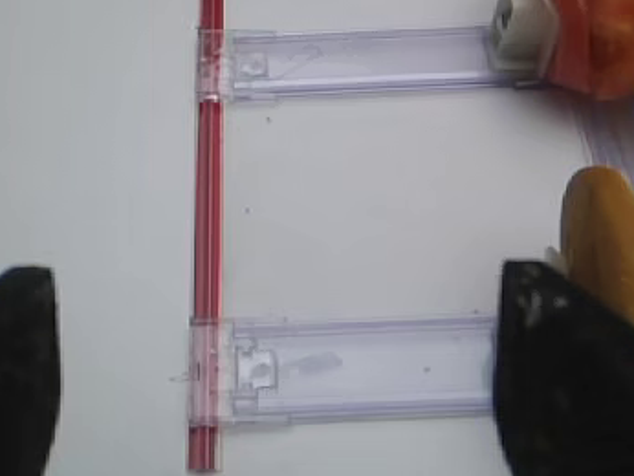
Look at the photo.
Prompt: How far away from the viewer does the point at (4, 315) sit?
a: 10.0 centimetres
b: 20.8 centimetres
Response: a

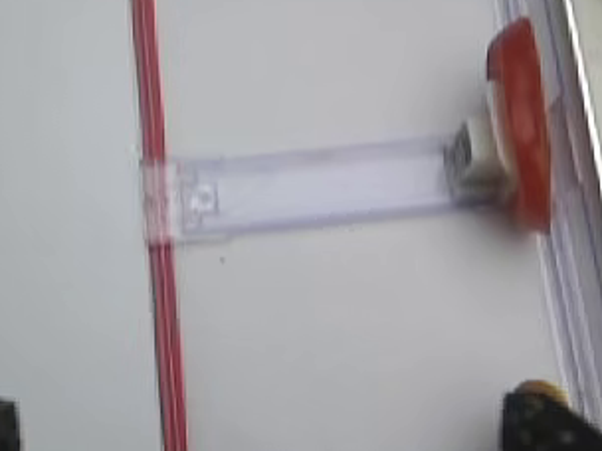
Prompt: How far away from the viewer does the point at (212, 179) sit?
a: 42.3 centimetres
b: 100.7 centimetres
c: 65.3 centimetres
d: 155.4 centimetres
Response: a

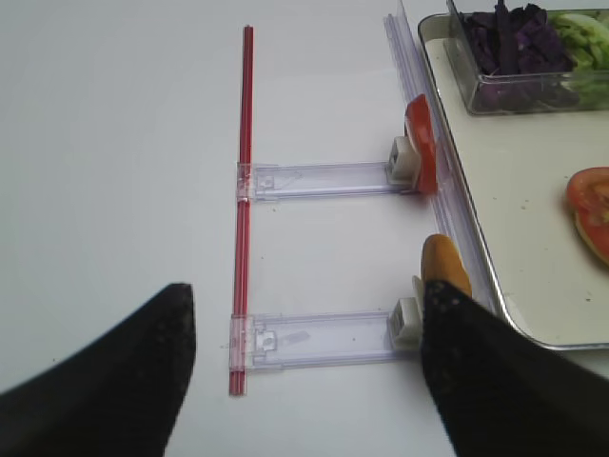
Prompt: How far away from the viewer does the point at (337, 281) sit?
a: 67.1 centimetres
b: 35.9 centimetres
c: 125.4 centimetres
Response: b

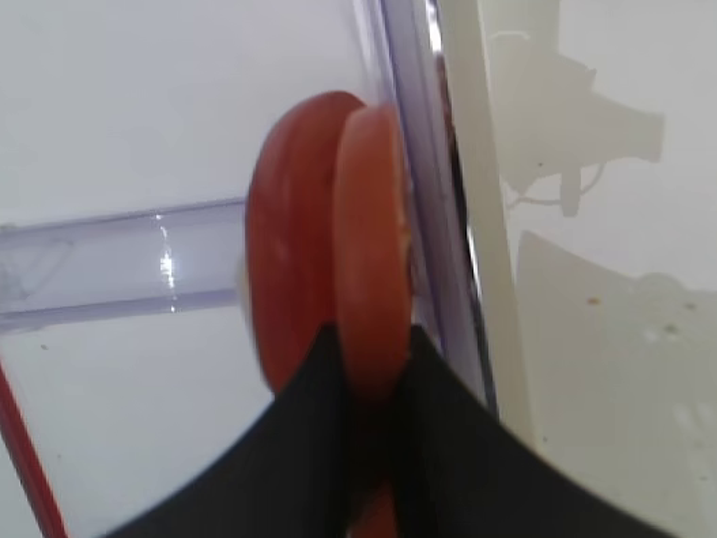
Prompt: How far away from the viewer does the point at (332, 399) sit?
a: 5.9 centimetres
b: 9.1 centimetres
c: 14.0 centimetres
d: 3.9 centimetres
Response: b

